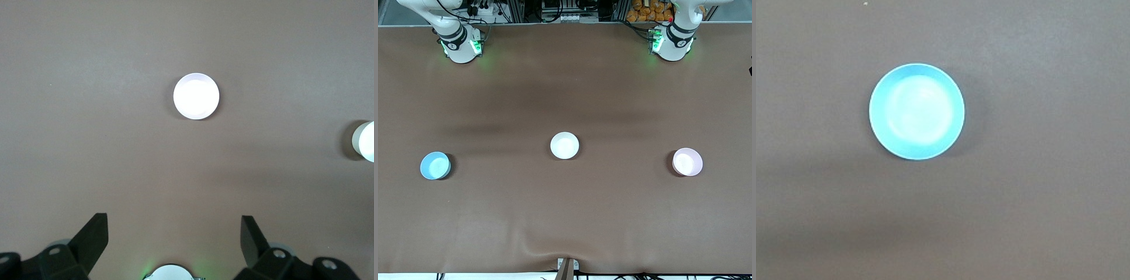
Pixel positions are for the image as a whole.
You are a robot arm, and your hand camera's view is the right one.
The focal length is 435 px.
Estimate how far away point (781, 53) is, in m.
0.578
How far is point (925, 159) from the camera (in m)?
0.599
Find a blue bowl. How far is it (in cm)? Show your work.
Pixel: (917, 112)
Edges: (868, 112), (964, 112)
Size in pixels = 964 - 868 = 96 px
Real size ≈ 12.5 cm
Distance from the camera = focal length × real size / size in pixels = 435 × 12.5 / 96 = 56.6 cm
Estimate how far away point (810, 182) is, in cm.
61.4
